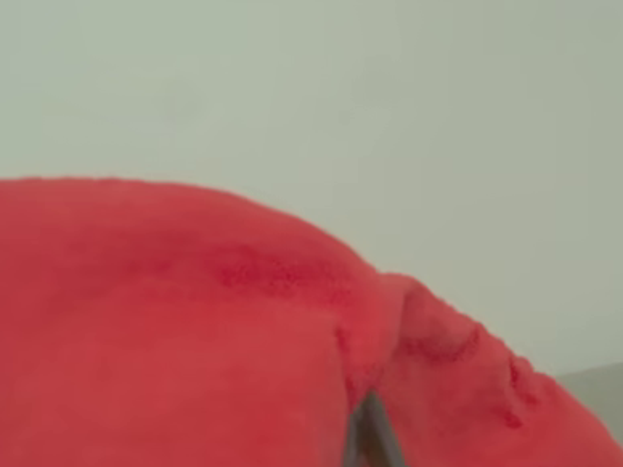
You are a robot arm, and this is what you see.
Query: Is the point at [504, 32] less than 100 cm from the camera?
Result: Yes
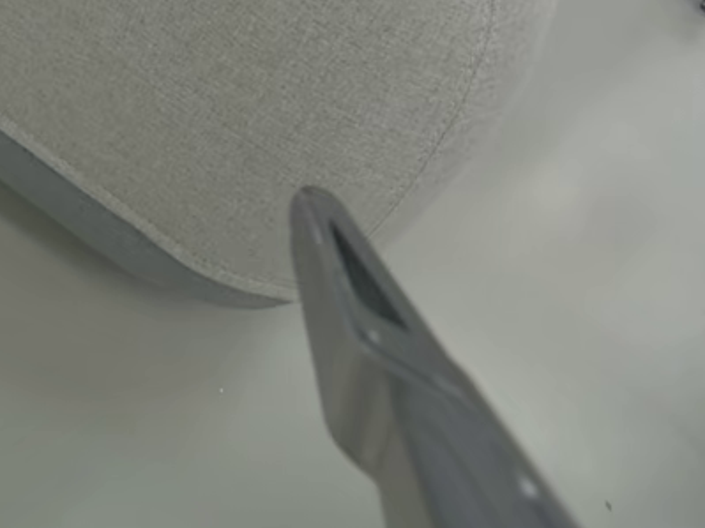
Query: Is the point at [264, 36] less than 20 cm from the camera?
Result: No
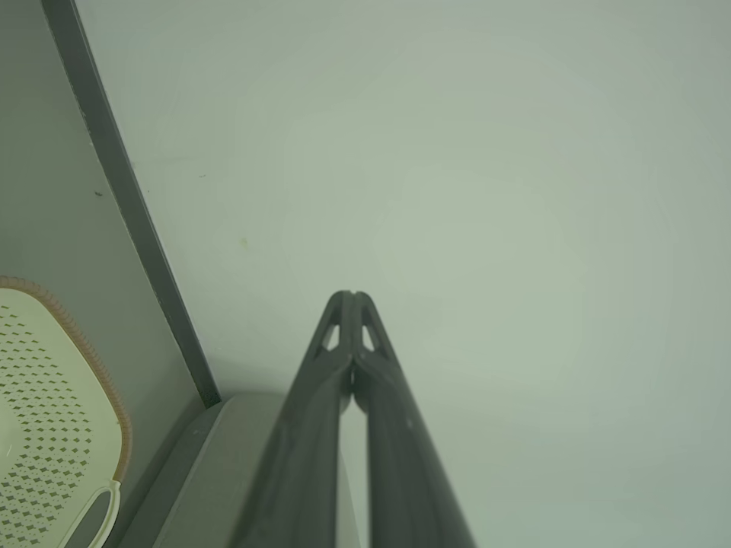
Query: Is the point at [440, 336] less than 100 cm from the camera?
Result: Yes
